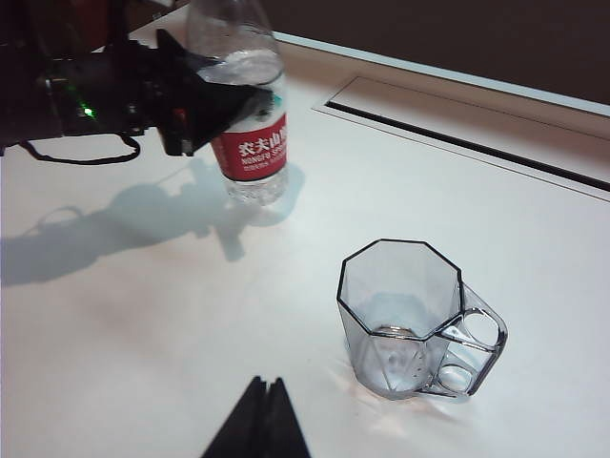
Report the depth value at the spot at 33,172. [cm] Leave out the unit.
57.8

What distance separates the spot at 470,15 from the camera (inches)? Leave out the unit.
21.8

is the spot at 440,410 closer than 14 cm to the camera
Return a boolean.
False

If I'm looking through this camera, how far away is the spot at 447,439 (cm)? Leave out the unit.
30.5

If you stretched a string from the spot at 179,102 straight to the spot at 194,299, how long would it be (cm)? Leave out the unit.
18.8

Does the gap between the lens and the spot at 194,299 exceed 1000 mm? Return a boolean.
False

